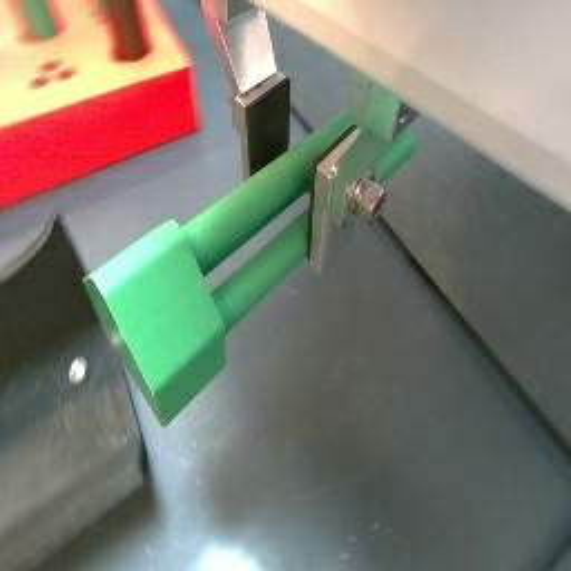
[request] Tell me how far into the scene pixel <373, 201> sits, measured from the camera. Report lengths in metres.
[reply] Relative to the camera, pixel <373, 201> sits at a depth of 0.121 metres.
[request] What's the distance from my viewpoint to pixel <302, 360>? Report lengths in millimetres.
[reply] The distance between the lens and pixel <302, 360> is 224 millimetres.
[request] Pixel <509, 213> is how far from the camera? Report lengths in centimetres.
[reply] Pixel <509, 213> sits 21.8 centimetres from the camera.
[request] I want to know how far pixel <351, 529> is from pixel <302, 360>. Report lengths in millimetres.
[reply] The estimated distance from pixel <302, 360> to pixel <351, 529> is 78 millimetres.
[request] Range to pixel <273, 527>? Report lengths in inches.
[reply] From where the picture was taken, pixel <273, 527> is about 7.0 inches away.
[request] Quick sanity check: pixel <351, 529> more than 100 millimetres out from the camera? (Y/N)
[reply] Y.
